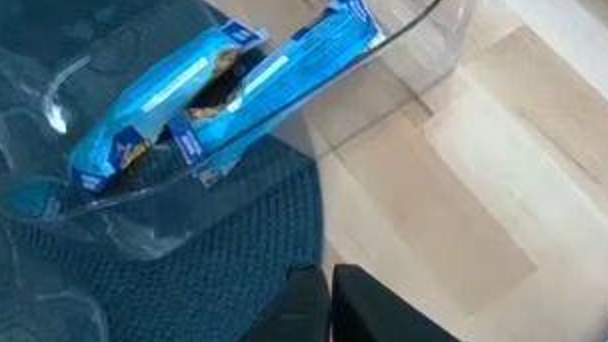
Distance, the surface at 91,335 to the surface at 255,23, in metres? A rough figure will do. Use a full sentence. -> The surface at 255,23 lies at a distance from the surface at 91,335 of about 0.21 m.
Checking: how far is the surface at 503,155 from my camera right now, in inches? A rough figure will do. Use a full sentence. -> Relative to the camera, the surface at 503,155 sits at a depth of 14 in.
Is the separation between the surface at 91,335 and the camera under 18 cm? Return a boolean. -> false
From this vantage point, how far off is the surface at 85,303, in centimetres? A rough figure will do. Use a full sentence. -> The camera sees the surface at 85,303 at a depth of 34 cm.
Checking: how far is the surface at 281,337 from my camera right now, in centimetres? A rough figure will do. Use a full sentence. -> In camera coordinates, the surface at 281,337 has a depth of 8 cm.
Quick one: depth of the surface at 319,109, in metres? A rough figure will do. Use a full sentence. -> The surface at 319,109 is at a depth of 0.37 m.
